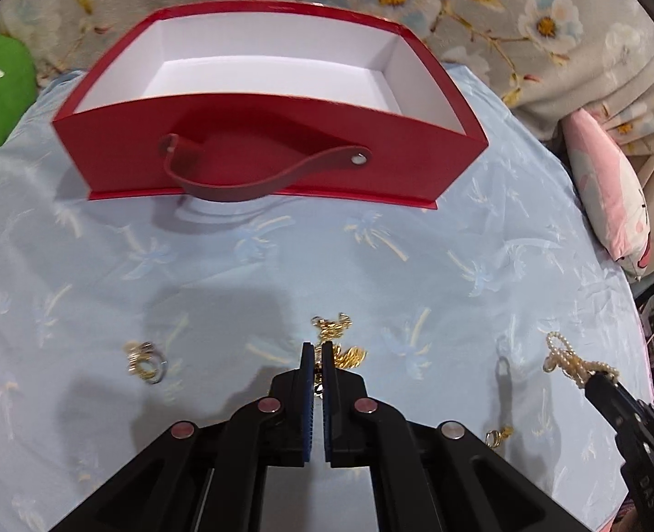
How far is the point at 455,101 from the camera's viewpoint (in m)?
0.209

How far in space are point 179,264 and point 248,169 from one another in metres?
0.084

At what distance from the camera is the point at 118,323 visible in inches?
5.52

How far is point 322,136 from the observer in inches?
6.75

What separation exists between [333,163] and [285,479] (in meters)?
0.203

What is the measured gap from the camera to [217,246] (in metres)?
0.185

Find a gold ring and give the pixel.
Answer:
[146,361]

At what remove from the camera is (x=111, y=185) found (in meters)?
0.176

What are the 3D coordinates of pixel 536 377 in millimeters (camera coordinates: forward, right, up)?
(192, 196, -100)

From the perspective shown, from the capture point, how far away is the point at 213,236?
0.617 ft

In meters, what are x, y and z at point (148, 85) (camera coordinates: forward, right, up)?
(0.242, -0.217, 0.226)

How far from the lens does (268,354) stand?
158 mm

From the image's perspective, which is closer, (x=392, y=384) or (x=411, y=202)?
(x=392, y=384)

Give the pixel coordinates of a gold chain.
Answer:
(349, 357)

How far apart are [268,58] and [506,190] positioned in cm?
37.1

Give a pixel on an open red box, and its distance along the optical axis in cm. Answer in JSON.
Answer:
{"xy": [272, 130], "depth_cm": 16.2}

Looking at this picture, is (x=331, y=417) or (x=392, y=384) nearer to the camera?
(x=331, y=417)

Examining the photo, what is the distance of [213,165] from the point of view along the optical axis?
18.1 cm

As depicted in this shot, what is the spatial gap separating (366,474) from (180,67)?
0.462 metres

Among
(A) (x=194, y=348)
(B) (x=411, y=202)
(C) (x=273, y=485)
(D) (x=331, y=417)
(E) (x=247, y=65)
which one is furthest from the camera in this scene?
(E) (x=247, y=65)
